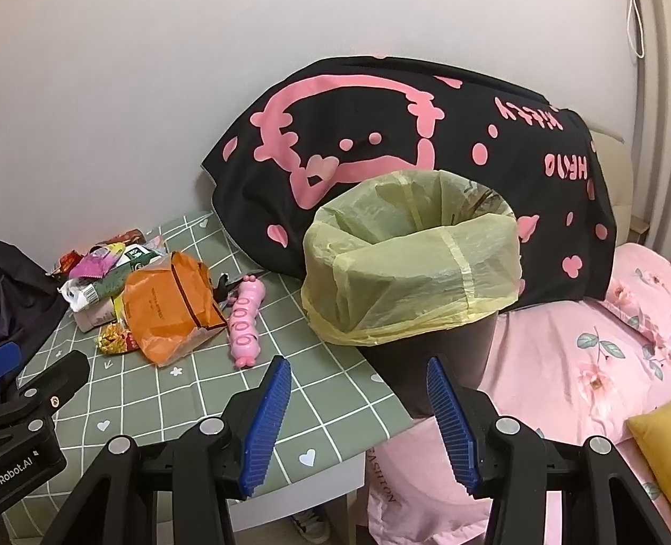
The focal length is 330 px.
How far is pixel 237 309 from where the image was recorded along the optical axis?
1.214 feet

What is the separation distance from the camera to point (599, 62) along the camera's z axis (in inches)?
28.69

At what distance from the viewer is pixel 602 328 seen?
44.7 cm

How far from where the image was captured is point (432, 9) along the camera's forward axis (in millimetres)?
523

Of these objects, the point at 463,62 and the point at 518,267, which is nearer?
the point at 518,267

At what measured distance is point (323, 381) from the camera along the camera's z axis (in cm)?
27.6

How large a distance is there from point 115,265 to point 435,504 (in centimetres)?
52.7

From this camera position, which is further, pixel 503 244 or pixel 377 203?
pixel 377 203

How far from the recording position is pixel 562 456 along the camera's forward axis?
60 millimetres

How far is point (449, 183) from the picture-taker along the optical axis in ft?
1.17

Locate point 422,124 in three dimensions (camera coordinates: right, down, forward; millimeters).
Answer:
(134, -236, 470)

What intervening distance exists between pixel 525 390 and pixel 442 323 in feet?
0.80

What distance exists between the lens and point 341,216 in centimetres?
37.5

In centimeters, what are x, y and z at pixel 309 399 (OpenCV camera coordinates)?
(-2.3, 10.6, 26.0)

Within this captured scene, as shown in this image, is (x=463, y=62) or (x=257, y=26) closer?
(x=257, y=26)

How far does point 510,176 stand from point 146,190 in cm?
66.4

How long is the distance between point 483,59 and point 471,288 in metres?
0.69

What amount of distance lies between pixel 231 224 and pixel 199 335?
18.9cm

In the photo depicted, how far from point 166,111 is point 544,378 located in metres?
0.73

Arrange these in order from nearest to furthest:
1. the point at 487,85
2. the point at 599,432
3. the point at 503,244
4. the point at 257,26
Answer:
1. the point at 503,244
2. the point at 599,432
3. the point at 257,26
4. the point at 487,85

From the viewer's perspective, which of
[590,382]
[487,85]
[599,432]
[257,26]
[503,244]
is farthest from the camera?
[487,85]

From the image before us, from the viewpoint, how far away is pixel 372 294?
0.26 meters

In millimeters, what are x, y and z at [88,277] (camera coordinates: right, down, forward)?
(-348, 4, 364)
